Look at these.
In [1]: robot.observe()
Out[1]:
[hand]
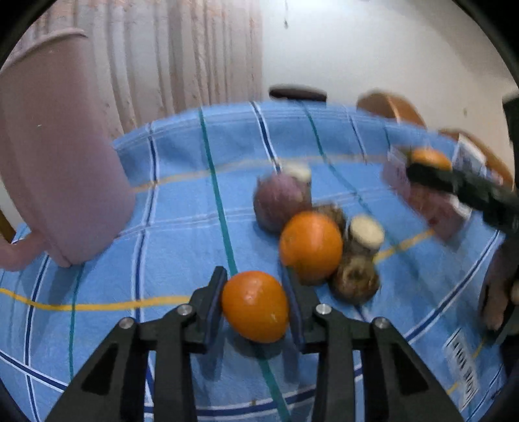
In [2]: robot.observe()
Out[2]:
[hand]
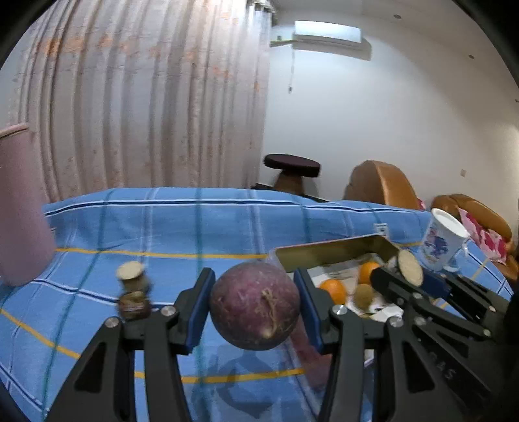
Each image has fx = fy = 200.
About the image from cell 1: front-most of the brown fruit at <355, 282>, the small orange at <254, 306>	the small orange
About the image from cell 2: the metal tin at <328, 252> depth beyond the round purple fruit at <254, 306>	167 mm
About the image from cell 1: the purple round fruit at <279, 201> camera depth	144 mm
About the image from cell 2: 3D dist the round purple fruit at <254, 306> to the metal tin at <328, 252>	193 mm
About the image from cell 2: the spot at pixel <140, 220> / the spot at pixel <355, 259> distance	330 mm
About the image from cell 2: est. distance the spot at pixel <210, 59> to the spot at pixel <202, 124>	541 mm
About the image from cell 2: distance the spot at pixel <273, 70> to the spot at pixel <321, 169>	1409 mm
